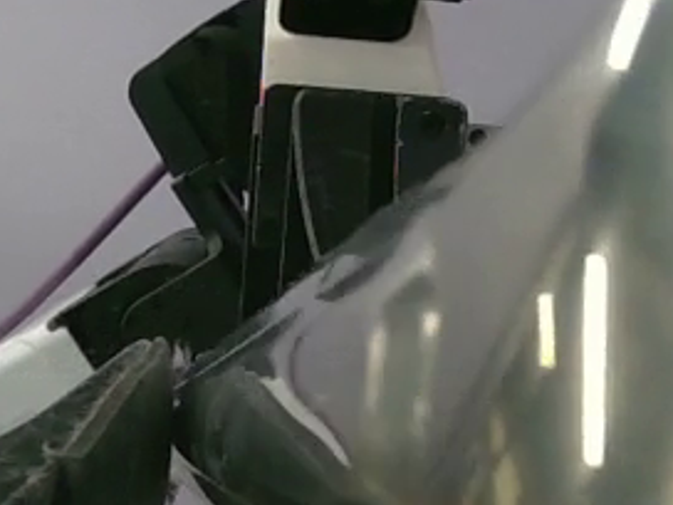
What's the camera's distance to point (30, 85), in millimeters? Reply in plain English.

The camera sees point (30, 85) at a depth of 717 millimeters.

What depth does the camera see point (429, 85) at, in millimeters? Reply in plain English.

Point (429, 85) sits 307 millimeters from the camera.

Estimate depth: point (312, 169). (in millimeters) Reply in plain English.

The camera sees point (312, 169) at a depth of 282 millimeters.

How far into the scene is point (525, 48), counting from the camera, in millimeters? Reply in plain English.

The distance from the camera to point (525, 48) comes out to 674 millimeters.

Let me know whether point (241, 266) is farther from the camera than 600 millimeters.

No

